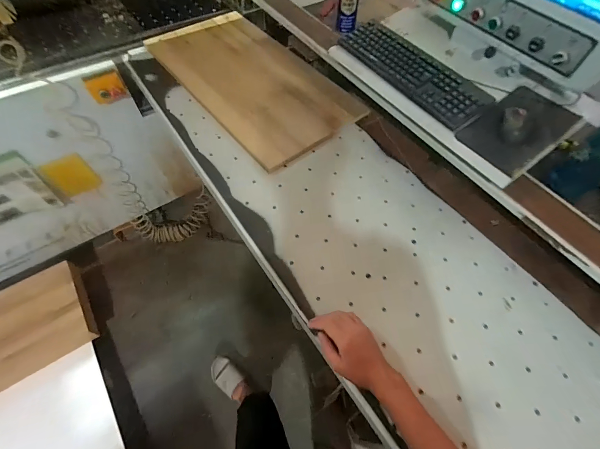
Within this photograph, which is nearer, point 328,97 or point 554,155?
point 554,155

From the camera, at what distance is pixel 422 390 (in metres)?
0.55

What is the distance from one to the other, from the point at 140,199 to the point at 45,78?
0.67 metres

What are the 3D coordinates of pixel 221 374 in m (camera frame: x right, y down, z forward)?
(-0.343, 0.660, 1.299)

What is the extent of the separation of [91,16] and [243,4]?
1.958 ft

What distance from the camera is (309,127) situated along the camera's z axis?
861mm

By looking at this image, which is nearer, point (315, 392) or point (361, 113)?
point (361, 113)

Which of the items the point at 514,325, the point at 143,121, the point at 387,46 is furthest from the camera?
the point at 143,121

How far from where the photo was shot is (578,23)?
564mm

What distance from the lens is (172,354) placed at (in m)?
1.50

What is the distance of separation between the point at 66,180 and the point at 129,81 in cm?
50.4

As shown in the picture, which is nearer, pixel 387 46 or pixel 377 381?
pixel 377 381

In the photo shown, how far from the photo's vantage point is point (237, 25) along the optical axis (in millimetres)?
1095

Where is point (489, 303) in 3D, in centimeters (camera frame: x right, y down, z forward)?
(41.4, 17.2, 63.1)

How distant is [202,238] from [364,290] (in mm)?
1292

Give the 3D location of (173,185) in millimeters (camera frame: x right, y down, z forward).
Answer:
(-707, -217, 1634)

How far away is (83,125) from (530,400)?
157.2cm

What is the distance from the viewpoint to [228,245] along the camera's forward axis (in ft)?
5.49

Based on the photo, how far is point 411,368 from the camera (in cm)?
56.3

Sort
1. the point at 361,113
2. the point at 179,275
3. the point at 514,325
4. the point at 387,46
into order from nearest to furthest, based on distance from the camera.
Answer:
the point at 514,325 < the point at 387,46 < the point at 361,113 < the point at 179,275

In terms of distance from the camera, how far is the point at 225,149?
2.720 ft

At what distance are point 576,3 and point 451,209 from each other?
463 millimetres

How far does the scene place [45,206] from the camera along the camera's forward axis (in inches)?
50.94
